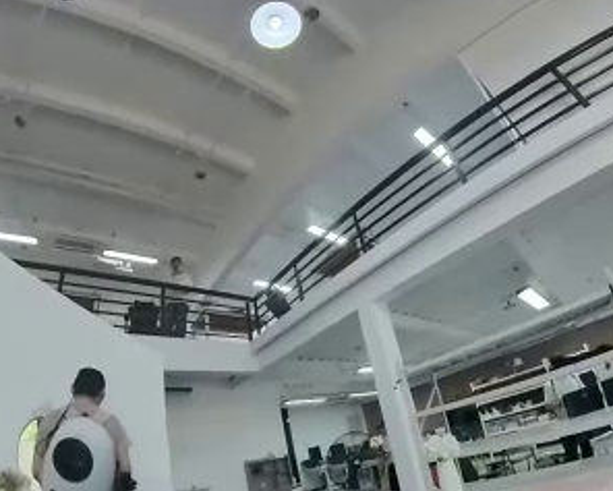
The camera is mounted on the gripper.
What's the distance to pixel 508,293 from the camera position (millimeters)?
Roughly 3898 mm from the viewpoint.

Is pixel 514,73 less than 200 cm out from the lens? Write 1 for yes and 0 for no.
0

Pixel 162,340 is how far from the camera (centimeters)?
Close to 410.8 cm.

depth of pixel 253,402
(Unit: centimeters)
Looks like 538.8 cm.

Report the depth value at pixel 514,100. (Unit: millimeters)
The camera is 2706 mm from pixel 514,100.

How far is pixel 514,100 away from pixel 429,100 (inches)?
I get 111.5 in.

